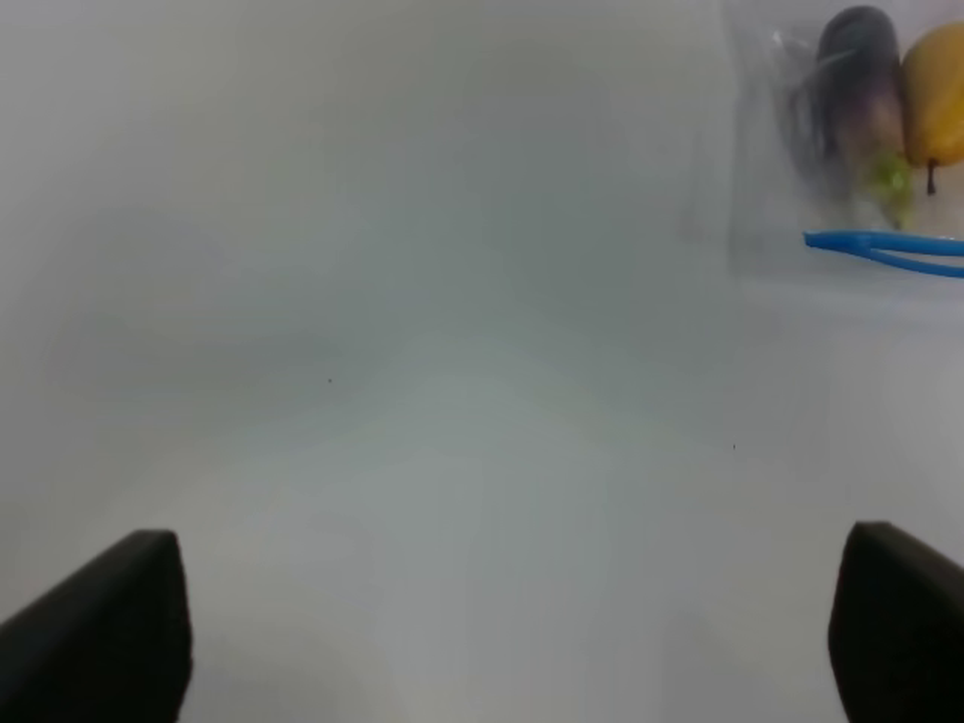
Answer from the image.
Question: Tell me whether the bag near (761, 167) is left or right of the end effector.
Answer: right

Question: Going 0.6 m along the direction the fingers point: short of the bag near (761, 167) still?
Answer: no

